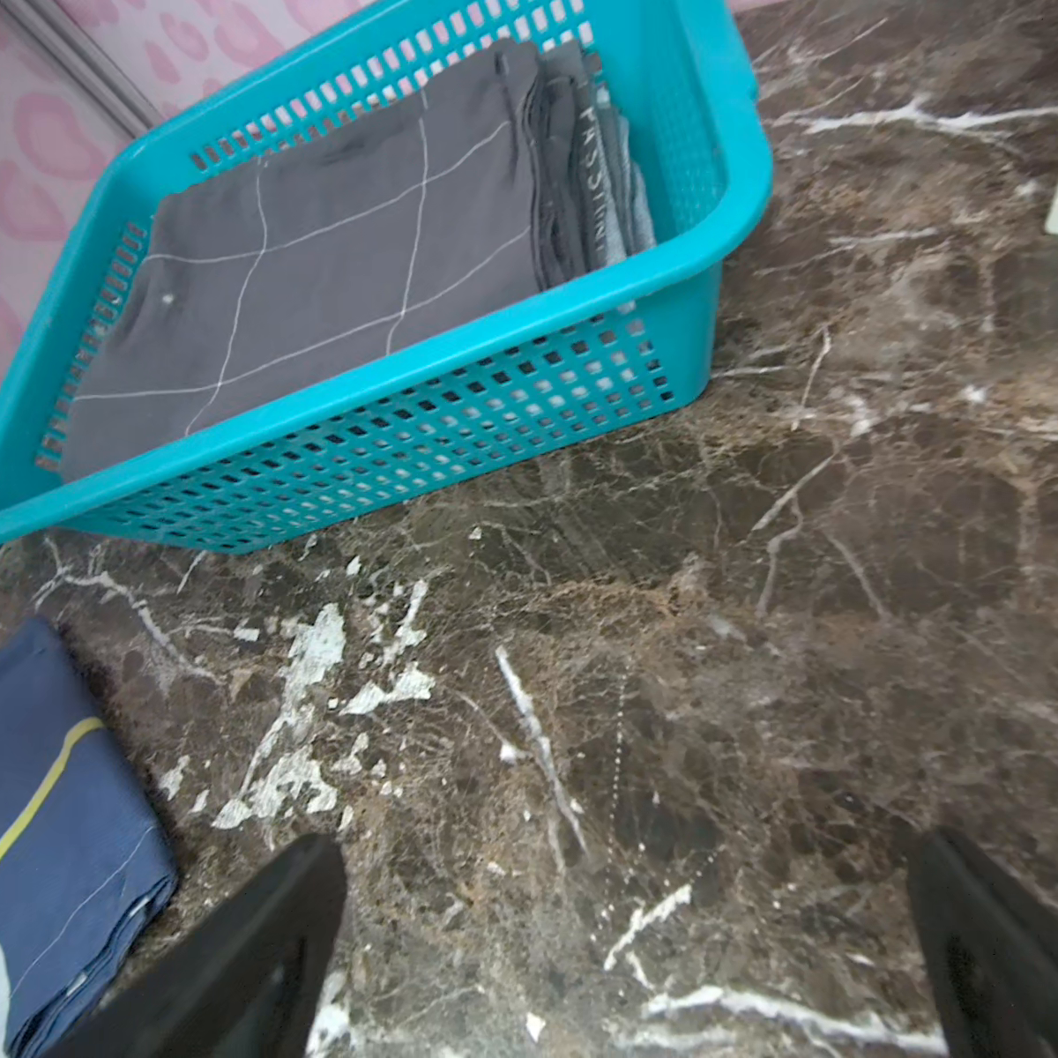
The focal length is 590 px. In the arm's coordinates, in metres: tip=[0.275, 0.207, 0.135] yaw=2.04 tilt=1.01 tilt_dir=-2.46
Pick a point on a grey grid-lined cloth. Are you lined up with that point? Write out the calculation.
Grey grid-lined cloth: pixel (363, 240)
Going straight down, the gripper lands at: (743, 880)
Offset right in the picture ≈ -0.144 m
Offset up in the picture ≈ 0.253 m
Picture right, in the arm's axes = (cos(yaw), sin(yaw)) = (cos(2.04), sin(2.04)) = (-0.452, 0.892)
Picture up, in the arm's axes = (-sin(yaw), cos(yaw)) = (-0.892, -0.452)
Move = offset right × picture right + offset up × picture up = -0.144 × (-0.452, 0.892) + 0.253 × (-0.892, -0.452) = (-0.161, -0.243) m
Target = tip + move = (0.275, 0.207) + (-0.161, -0.243) = (0.114, -0.036) m
Distance to move = √((-0.161)² + (-0.243)²) = 0.291 m
Lined up (within 0.02 m)? 0.291 ≥ 0.02, so no
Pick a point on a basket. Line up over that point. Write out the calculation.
Basket: pixel (586, 358)
Going straight down, the gripper lands at: (743, 880)
Offset right in the picture ≈ -0.031 m
Offset up in the picture ≈ 0.158 m
Picture right, in the arm's axes = (cos(yaw), sin(yaw)) = (cos(2.04), sin(2.04)) = (-0.452, 0.892)
Picture up, in the arm's axes = (-sin(yaw), cos(yaw)) = (-0.892, -0.452)
Move = offset right × picture right + offset up × picture up = -0.031 × (-0.452, 0.892) + 0.158 × (-0.892, -0.452) = (-0.127, -0.099) m
Target = tip + move = (0.275, 0.207) + (-0.127, -0.099) = (0.148, 0.108) m
Distance to move = √((-0.127)² + (-0.099)²) = 0.161 m
Lined up before moving (within 0.02 m)? 0.161 ≥ 0.02, so no
